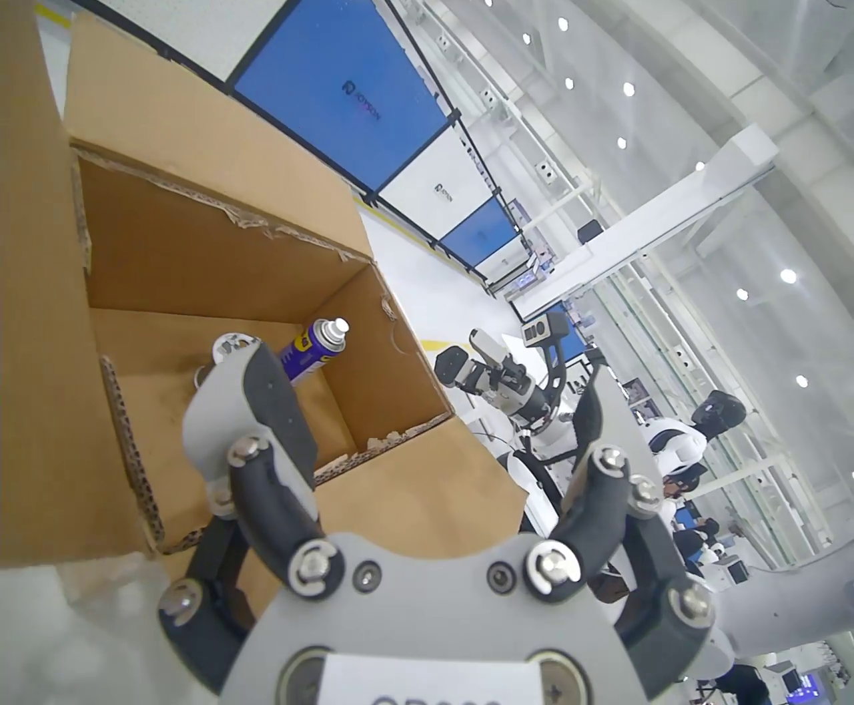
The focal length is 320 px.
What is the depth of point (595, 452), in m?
0.083
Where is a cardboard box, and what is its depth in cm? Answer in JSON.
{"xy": [203, 226], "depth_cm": 25.8}
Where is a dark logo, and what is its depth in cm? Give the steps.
Location: (348, 87)
Endpoints: (345, 82), (377, 121)
Span in pixels = √((377 − 345)² + (121 − 82)²) = 50 px
Physical span ≈ 35.0 cm
Distance from the camera = focal length × physical span ÷ span in pixels = 320 × 35.0 ÷ 50 = 224.0 cm
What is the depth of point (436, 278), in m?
3.796
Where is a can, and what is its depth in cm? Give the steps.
Location: (321, 341)
Endpoints: (303, 331), (326, 362)
Span in pixels = √((326 − 303)² + (362 − 331)²) = 39 px
Physical span ≈ 4.2 cm
Distance from the camera = focal length × physical span ÷ span in pixels = 320 × 4.2 ÷ 39 = 34.5 cm
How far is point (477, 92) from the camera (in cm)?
523.2
